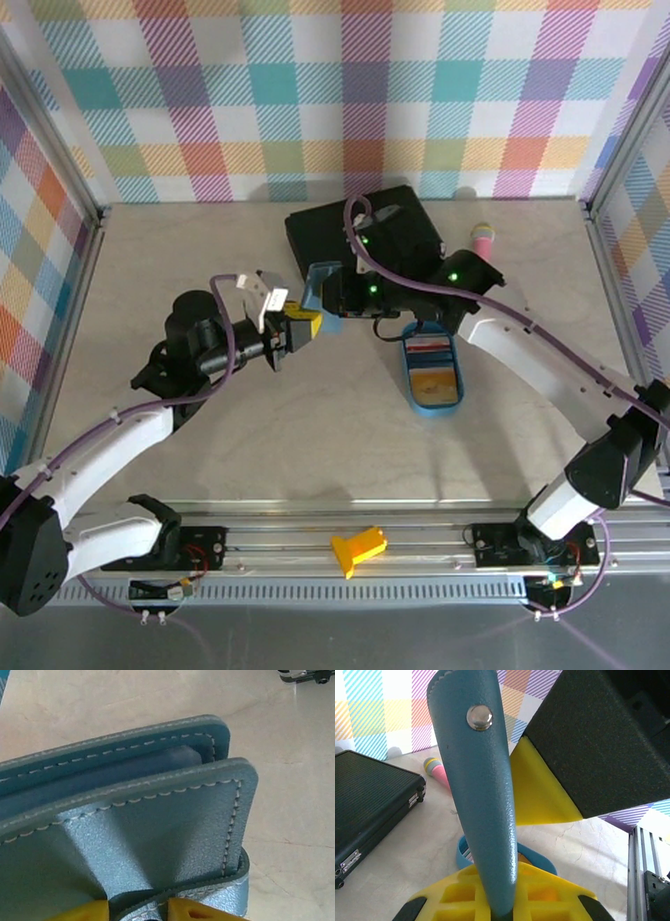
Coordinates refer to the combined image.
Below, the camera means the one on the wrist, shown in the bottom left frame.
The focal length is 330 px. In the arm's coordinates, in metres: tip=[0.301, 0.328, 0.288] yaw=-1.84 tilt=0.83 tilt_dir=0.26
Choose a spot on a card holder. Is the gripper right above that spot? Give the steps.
Card holder: at (78, 841)
Going straight down, the gripper lands at: (139, 917)
Gap right in the image ~ 0.004 m
Gap up in the image ~ 0.019 m
Image right, in the arm's axes = (cos(yaw), sin(yaw)) = (cos(-1.84), sin(-1.84)) = (-0.266, -0.964)
Image up, in the arm's axes = (-sin(yaw), cos(yaw)) = (0.964, -0.266)
Move = gap right * image right + gap up * image up = 0.004 * (-0.266, -0.964) + 0.019 * (0.964, -0.266) = (0.017, -0.009) m
New position = tip + move = (0.301, 0.328) + (0.017, -0.009) = (0.318, 0.319) m
Distance to move = sqrt(0.017**2 + (-0.009)**2) = 0.019 m
Lined up (within 0.02 m)? 0.019 < 0.02, so yes
